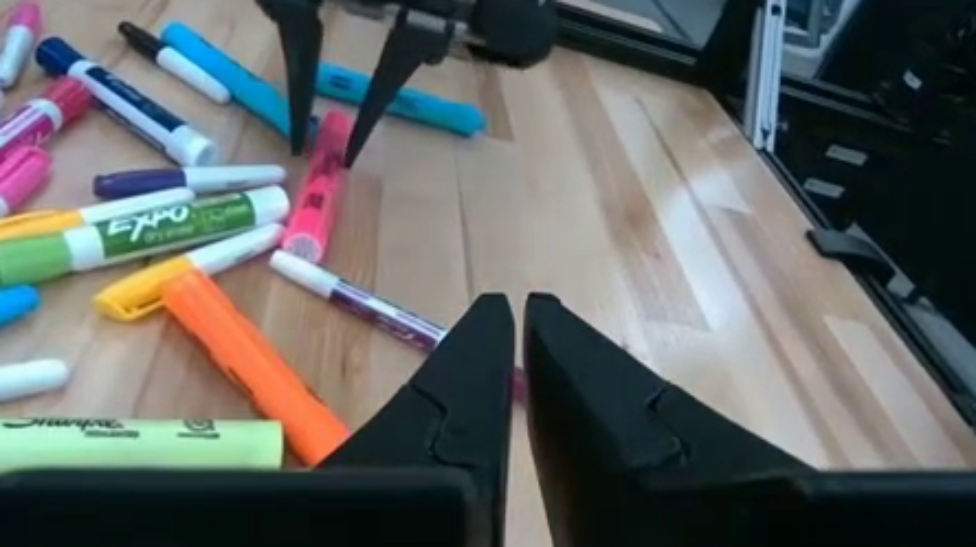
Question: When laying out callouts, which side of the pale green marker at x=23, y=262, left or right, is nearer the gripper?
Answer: Right

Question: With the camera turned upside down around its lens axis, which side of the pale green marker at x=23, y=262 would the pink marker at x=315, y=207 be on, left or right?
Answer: Left

